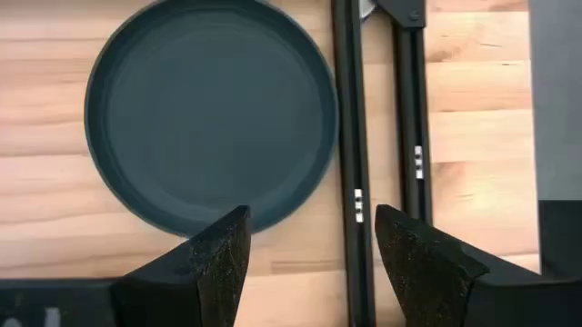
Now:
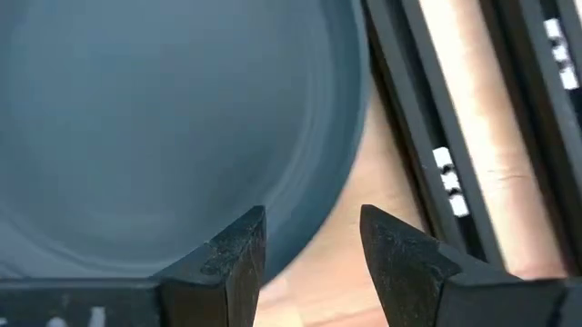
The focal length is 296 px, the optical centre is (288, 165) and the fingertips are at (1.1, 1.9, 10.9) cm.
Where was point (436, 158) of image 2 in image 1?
[355, 193]
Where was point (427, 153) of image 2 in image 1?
[352, 189]
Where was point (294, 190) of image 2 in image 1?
[286, 190]
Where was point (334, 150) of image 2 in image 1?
[311, 177]
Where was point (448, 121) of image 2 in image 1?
[364, 177]
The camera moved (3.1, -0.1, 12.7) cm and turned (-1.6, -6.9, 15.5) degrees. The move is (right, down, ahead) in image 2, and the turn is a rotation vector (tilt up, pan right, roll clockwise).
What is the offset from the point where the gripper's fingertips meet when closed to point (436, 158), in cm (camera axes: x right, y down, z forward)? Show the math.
Same point in image 1: (355, 193)
Lens distortion: small
With the camera's turn undone = (355, 193) rotated by (1.6, 6.9, -15.5) degrees = (397, 161)
Parallax in x = 397 - 436 = -39 px
Pixels from centre = 397 - 288 = 109 px
Depth = (focal length * move right - pixels from centre * move ahead) / parallax = (296 * 3.1 - 109 * 12.7) / (-39) = (917.6 - 1384.3) / (-39) = -466.7 / (-39) = 12.0 cm
Right of the camera = (x - centre x) * depth / focal length = (436 - 288) * 12.0 / 296 = 6.0 cm
Down from the camera = (y - centre y) * depth / focal length = (158 - 165) * 12.0 / 296 = -0.3 cm
From the fingertips = (right, down, depth) - fingertips = (6.0, -0.3, 12.0) - (1.1, 1.9, 10.9) = (4.9, -2.2, 1.1) cm
Between the fingers? no
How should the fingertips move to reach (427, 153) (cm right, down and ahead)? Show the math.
Same point in image 1: (352, 189)
Lens distortion: small
With the camera's turn undone = (352, 189) rotated by (1.6, 6.9, -15.5) degrees = (393, 158)
Parallax in x = 393 - 427 = -34 px
Pixels from centre = 393 - 288 = 105 px
Depth = (focal length * move right - pixels from centre * move ahead) / parallax = (296 * 3.1 - 105 * 12.7) / (-34) = (917.6 - 1333.5) / (-34) = -415.9 / (-34) = 12.2 cm
Right of the camera = (x - centre x) * depth / focal length = (427 - 288) * 12.2 / 296 = 5.7 cm
Down from the camera = (y - centre y) * depth / focal length = (153 - 165) * 12.2 / 296 = -0.5 cm
From the fingertips = (right, down, depth) - fingertips = (5.7, -0.5, 12.2) - (1.1, 1.9, 10.9) = (4.6, -2.4, 1.3) cm
Between the fingers? no
